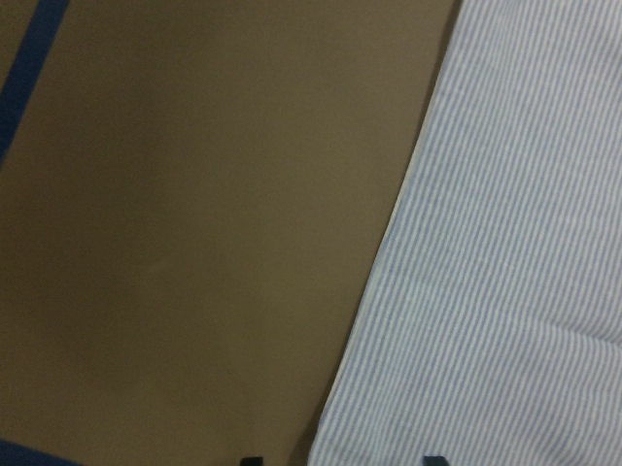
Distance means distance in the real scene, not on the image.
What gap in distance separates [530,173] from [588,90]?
1.61 inches

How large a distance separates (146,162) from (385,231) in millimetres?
90

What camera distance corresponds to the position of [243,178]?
0.538 ft

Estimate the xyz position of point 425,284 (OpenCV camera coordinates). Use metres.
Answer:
(0.042, 0.018, 0.167)

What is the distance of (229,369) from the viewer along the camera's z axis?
162 millimetres

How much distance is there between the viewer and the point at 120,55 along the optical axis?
6.38 inches

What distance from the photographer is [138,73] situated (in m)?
0.162

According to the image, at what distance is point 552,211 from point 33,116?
193 mm

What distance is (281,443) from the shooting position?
6.39 inches

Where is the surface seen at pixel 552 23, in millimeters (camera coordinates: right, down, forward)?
(94, -83, 175)

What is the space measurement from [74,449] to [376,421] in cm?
10.6

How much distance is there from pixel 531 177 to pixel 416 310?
0.068 m

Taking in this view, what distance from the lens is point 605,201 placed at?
0.572ft

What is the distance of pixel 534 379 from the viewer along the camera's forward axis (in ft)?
0.554

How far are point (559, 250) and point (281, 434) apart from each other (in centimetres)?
12.4

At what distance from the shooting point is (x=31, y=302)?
6.17 inches

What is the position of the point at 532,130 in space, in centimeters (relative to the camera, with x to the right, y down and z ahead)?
(8.5, -4.0, 17.4)

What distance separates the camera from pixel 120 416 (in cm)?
15.8
